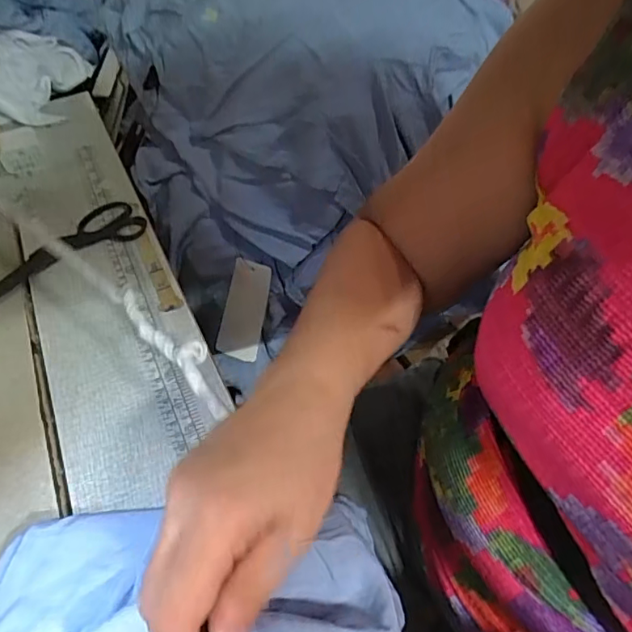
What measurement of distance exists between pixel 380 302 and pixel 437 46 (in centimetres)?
35.3

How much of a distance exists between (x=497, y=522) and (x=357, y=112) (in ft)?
1.343

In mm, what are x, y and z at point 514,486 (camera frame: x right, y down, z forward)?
(121, 104, 329)

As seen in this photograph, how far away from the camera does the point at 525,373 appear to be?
277mm

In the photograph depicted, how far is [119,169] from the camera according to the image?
1.863 ft

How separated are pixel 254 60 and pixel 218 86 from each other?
5.5 centimetres

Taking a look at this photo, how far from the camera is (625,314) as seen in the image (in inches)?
9.22

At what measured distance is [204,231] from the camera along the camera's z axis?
62.0 centimetres

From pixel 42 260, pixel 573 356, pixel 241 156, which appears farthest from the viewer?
pixel 241 156

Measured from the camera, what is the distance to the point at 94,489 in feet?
1.086

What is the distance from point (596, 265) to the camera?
0.804 ft

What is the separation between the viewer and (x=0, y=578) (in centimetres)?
28.8

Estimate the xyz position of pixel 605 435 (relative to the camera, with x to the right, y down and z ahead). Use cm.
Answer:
(13.2, 5.4, 24.7)

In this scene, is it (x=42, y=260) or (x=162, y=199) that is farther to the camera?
(x=162, y=199)

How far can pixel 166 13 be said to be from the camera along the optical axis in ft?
2.203

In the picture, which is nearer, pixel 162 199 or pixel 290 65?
pixel 290 65

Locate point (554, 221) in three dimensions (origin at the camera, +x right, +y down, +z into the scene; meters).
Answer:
(0.117, -0.047, 0.266)

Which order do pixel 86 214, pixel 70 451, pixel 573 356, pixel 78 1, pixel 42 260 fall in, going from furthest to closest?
pixel 78 1
pixel 86 214
pixel 42 260
pixel 70 451
pixel 573 356

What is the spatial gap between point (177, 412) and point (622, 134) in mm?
298

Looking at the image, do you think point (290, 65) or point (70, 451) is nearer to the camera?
point (70, 451)

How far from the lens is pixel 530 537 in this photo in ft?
1.041

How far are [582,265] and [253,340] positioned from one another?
445mm

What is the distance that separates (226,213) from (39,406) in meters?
0.308
